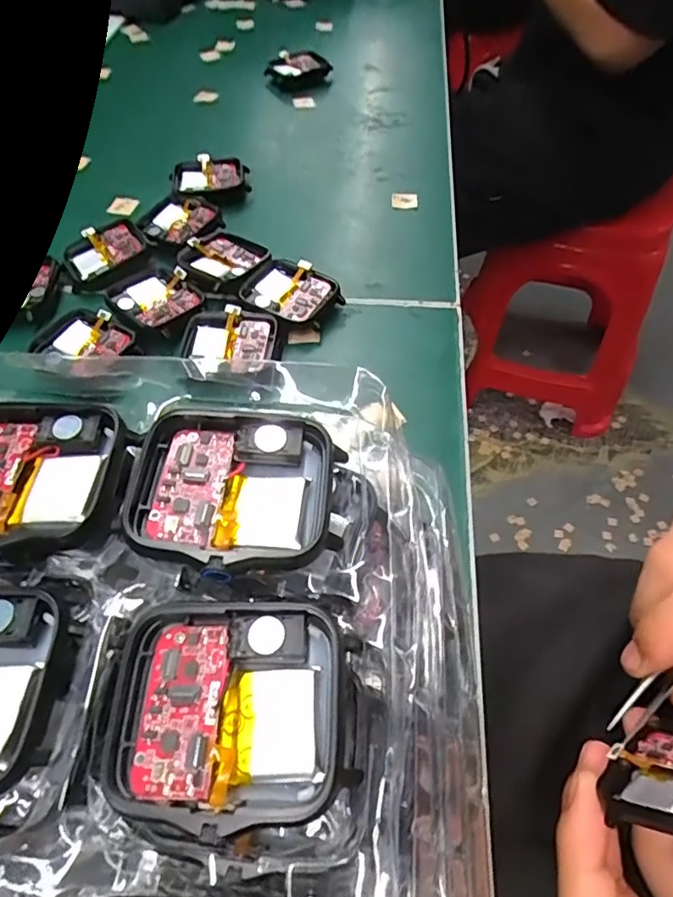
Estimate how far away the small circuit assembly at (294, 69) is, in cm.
41.7
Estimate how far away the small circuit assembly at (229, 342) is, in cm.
25.1
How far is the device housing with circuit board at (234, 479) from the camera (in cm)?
12.5
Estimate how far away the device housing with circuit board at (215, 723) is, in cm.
10.4
